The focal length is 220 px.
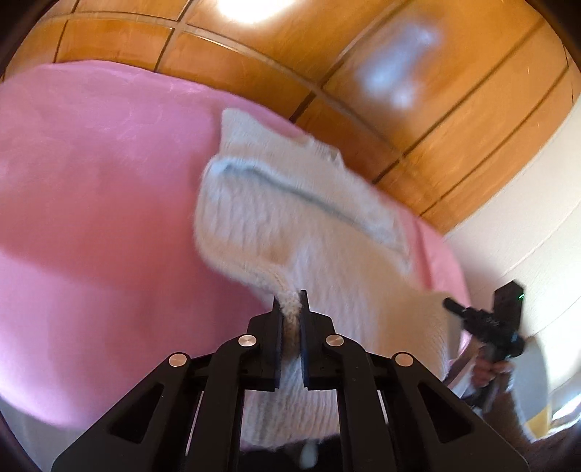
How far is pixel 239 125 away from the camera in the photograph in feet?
1.108

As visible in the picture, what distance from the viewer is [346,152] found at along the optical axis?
0.652 metres

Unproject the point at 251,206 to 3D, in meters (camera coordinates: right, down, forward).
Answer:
(-0.049, -0.041, 0.267)

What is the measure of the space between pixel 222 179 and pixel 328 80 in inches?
16.59

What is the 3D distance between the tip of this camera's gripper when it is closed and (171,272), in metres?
0.112

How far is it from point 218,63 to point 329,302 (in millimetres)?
559

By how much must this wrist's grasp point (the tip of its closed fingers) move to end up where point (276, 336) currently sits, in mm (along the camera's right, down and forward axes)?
(-6, 4, -47)

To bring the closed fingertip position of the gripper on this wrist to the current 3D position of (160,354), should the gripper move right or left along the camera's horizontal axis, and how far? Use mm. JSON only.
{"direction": "left", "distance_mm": 97}

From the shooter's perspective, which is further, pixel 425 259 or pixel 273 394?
pixel 425 259

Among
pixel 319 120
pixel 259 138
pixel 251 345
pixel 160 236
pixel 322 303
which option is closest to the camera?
pixel 251 345

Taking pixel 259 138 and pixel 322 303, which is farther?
pixel 259 138

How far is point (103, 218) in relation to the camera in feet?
0.498

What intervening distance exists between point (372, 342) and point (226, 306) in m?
0.182

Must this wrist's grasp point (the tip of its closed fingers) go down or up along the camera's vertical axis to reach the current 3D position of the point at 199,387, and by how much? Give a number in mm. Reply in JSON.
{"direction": "down", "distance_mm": 19}

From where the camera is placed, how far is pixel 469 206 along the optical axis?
34.15 inches

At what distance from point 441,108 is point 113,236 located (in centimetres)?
81.2

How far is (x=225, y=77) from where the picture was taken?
0.425m

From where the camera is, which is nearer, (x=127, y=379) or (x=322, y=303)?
(x=127, y=379)

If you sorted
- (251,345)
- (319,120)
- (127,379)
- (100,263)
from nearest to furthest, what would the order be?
(251,345), (127,379), (100,263), (319,120)

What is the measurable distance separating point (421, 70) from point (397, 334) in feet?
2.108

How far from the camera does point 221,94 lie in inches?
16.64

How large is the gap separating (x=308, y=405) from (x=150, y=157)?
1.046 feet

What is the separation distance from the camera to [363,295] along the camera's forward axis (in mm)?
284

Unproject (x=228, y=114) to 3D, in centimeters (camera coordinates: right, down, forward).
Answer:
(-11.2, -22.3, 34.2)

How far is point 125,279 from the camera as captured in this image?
142mm

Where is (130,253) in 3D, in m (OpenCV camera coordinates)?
(-0.138, 0.011, 0.156)

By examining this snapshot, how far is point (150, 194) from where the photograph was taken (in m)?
0.198
